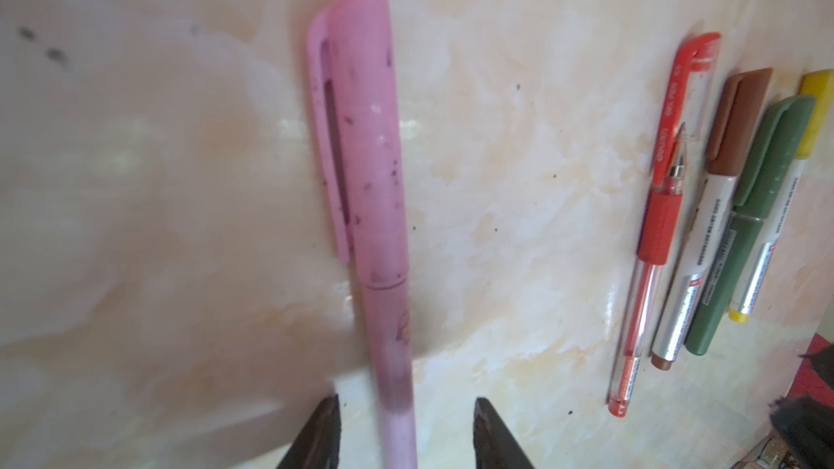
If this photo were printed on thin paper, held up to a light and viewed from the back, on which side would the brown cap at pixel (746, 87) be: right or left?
Left.
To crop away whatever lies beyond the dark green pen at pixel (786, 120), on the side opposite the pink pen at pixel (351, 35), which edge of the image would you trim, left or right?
Right.
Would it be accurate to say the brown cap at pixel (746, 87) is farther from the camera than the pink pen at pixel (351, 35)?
Yes.
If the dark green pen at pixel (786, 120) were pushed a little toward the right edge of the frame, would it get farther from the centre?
Yes.
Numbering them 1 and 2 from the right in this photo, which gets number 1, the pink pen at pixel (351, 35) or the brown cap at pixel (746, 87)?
The brown cap.
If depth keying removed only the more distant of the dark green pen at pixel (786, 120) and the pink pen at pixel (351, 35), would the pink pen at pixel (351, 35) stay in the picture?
Yes.
